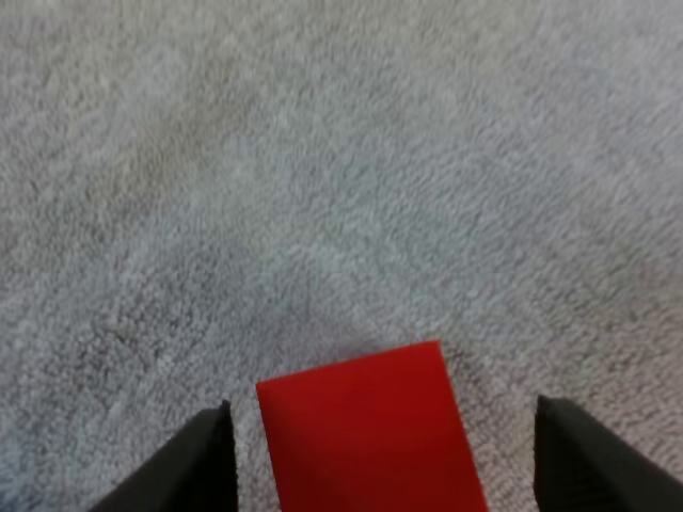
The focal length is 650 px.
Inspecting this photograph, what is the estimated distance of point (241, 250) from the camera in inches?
6.45

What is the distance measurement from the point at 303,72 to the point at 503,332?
88mm

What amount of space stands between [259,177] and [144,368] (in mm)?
56

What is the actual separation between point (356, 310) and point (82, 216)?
0.073 m

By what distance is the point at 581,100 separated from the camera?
0.597ft

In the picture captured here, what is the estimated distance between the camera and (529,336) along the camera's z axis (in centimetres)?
16.2

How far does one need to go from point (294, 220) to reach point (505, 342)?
0.202 feet

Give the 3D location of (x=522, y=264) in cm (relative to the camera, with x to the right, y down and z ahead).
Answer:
(4.5, -0.1, 16.7)

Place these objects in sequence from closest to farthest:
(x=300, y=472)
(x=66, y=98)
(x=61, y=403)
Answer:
(x=300, y=472), (x=61, y=403), (x=66, y=98)

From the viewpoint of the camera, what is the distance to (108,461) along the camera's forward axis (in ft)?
0.487

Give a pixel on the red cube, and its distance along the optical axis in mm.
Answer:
[368,428], 105 mm

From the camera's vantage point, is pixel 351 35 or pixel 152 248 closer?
pixel 152 248

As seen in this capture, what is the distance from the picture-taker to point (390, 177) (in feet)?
0.564

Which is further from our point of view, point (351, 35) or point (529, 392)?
point (351, 35)

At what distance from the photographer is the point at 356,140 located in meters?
0.174

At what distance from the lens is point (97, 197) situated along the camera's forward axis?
0.166 metres

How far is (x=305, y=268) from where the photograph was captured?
0.164 m

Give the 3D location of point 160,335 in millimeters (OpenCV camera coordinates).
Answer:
(-45, 17, 157)
